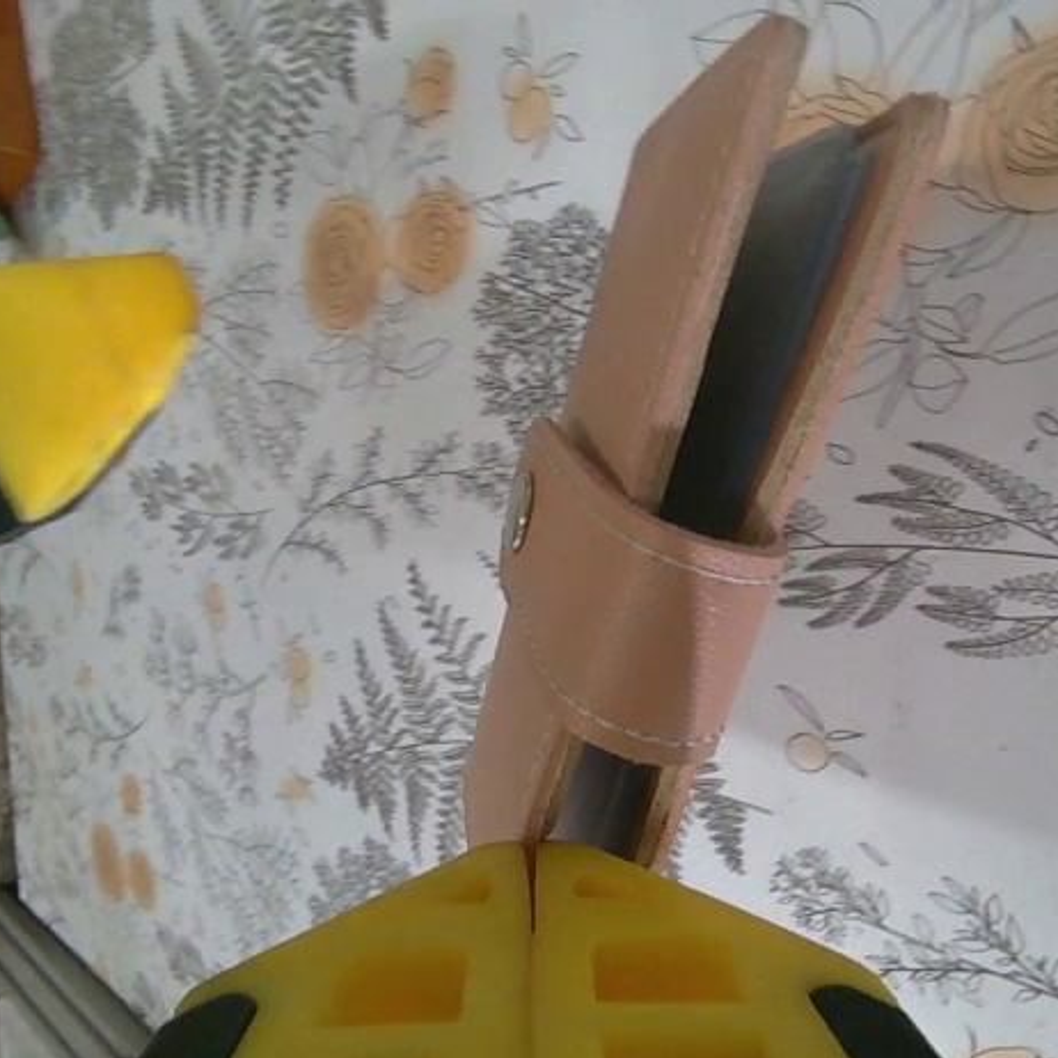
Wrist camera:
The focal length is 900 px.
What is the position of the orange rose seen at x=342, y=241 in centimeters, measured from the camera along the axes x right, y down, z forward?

(-5.3, -9.1, 26.4)

